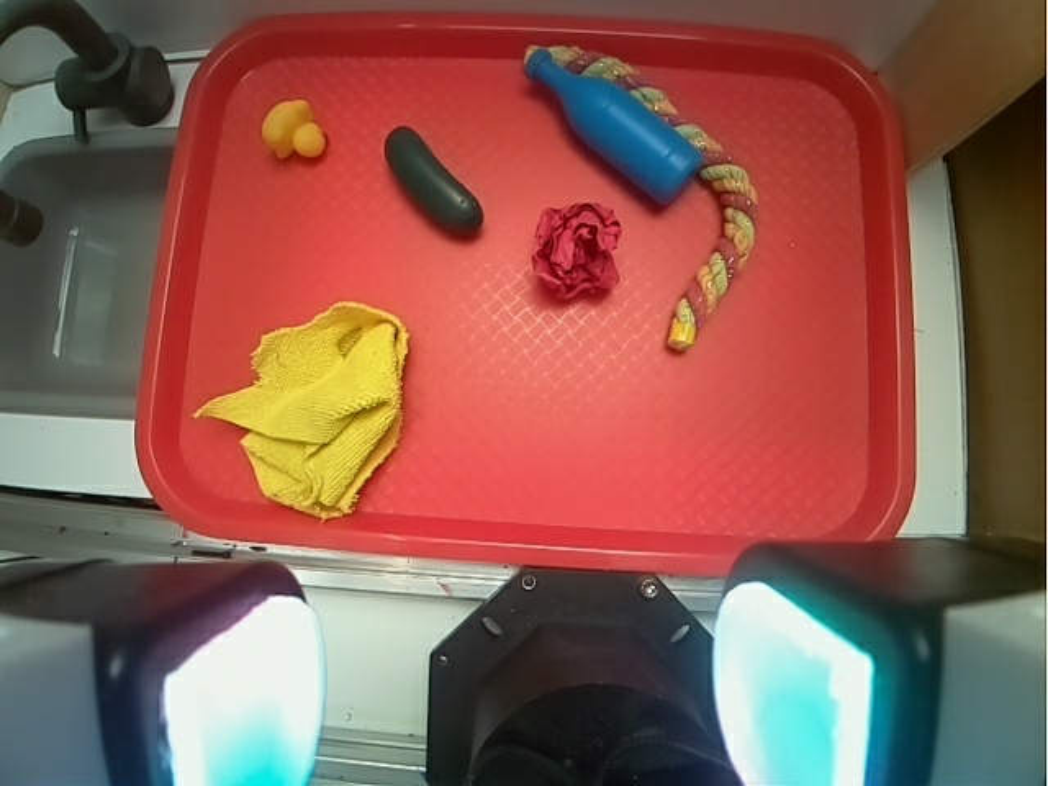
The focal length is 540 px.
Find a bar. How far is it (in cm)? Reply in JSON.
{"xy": [431, 179], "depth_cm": 28.7}
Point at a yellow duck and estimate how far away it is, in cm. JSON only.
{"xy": [293, 131], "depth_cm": 29.6}
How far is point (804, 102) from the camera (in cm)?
30.7
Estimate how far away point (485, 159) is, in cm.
30.6
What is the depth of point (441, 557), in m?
0.272
